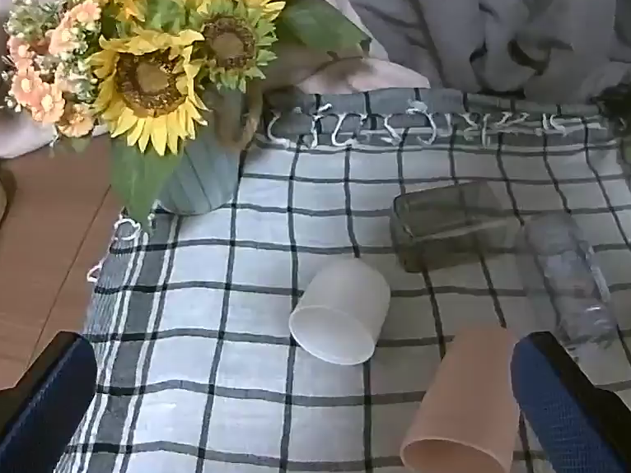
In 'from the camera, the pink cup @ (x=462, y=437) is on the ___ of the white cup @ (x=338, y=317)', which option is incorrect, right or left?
Left.

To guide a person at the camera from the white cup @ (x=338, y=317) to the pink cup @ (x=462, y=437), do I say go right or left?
Right.

